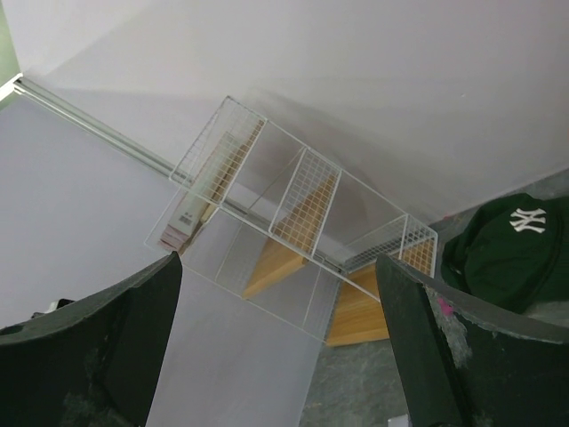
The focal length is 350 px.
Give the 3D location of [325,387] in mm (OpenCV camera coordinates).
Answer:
(93, 376, 751)

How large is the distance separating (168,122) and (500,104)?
2.077 ft

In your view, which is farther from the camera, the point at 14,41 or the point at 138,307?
the point at 14,41

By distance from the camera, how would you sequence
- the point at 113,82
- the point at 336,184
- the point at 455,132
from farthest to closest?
the point at 113,82
the point at 336,184
the point at 455,132

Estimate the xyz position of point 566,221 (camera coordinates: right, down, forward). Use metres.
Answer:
(0.342, 0.008, 0.414)

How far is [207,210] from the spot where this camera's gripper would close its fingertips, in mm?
413

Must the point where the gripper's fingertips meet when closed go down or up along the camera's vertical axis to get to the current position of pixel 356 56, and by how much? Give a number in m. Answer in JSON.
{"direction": "up", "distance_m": 0.245}

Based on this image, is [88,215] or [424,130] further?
[88,215]

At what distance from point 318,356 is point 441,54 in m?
0.69

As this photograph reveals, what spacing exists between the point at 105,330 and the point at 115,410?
0.02 meters

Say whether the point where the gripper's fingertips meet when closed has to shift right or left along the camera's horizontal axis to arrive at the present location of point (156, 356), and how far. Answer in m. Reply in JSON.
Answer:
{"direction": "left", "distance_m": 0.042}

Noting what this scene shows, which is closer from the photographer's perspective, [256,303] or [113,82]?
[113,82]

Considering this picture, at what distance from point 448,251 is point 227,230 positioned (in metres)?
0.55

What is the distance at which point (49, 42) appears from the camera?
0.70 metres

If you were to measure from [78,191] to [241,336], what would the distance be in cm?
51.9

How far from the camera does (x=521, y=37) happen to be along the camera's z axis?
1.315ft

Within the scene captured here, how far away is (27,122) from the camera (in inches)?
32.12

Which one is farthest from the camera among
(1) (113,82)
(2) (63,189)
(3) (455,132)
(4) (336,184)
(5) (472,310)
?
(2) (63,189)

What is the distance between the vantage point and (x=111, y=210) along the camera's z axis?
32.48 inches

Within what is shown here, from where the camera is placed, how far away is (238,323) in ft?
2.82

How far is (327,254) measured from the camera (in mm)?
984

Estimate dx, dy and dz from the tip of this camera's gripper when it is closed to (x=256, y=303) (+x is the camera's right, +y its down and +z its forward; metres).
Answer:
(-0.066, 0.209, 0.742)

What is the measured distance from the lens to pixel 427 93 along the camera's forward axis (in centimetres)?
49.8

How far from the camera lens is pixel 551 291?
41.6 cm

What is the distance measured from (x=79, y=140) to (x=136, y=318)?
904 millimetres

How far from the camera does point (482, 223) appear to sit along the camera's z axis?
0.52 metres

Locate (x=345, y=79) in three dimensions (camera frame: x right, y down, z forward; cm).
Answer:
(9.5, -20.5, 52.7)
